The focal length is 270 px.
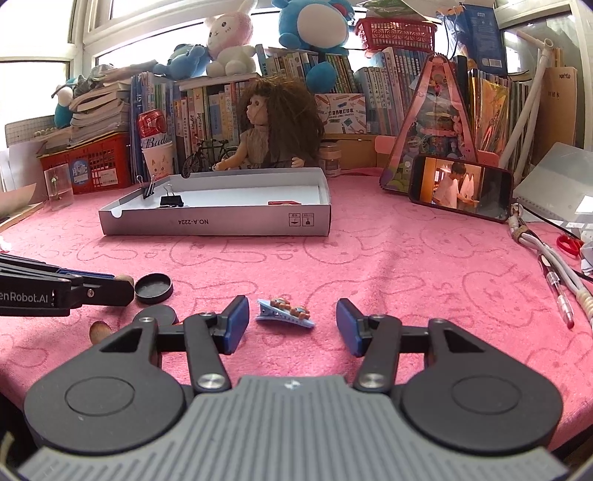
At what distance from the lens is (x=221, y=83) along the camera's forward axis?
1.973ft

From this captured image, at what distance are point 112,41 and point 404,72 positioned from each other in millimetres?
1003

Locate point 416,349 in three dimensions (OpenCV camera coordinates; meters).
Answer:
(0.042, 0.039, 0.083)

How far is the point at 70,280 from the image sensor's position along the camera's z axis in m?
0.12

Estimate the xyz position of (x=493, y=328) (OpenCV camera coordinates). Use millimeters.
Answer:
(140, 64, 147)

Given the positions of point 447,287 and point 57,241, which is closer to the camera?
point 447,287

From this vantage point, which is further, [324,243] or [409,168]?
[409,168]

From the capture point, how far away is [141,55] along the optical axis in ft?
2.34

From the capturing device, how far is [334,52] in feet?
2.02

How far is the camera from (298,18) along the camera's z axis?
20.81 inches

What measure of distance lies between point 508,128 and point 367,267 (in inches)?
24.69

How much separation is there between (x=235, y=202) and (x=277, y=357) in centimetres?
31.1

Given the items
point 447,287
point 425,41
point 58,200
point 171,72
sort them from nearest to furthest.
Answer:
point 447,287 < point 58,200 < point 425,41 < point 171,72

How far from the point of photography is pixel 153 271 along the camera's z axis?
23.2cm

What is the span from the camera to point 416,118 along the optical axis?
38.9 cm

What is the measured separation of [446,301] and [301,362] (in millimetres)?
120

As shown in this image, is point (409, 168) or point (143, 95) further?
point (143, 95)

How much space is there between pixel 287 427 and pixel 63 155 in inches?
36.42

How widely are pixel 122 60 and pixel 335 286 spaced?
42.30 inches

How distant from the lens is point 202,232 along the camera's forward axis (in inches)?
11.98

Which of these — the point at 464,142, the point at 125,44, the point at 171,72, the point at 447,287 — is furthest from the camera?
the point at 125,44

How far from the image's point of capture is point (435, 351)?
65mm

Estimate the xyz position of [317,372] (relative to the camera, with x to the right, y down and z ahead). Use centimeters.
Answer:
(1.3, 7.4, 13.6)
